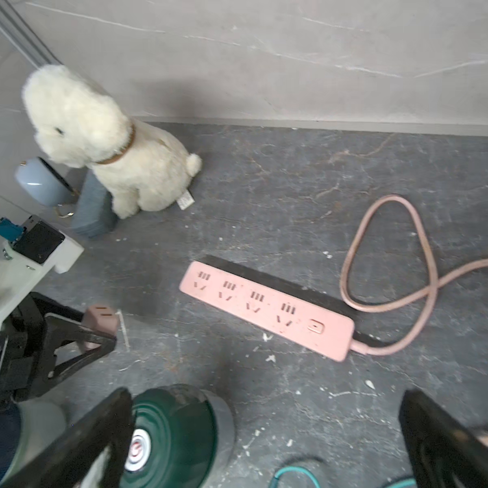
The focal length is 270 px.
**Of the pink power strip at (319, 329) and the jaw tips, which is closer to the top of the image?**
the pink power strip at (319, 329)

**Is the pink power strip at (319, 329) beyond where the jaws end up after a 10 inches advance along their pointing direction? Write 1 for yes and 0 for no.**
0

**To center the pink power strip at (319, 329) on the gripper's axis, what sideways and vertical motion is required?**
50 millimetres to the right and 121 millimetres down

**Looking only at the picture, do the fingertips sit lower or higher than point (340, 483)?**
higher

